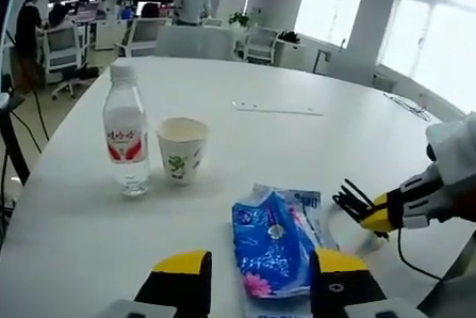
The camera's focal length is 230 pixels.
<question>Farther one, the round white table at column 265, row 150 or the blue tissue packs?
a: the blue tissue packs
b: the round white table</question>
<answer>b</answer>
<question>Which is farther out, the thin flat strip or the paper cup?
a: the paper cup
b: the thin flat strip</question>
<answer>b</answer>
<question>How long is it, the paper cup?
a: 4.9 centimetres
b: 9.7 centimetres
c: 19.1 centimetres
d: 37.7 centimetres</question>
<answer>b</answer>
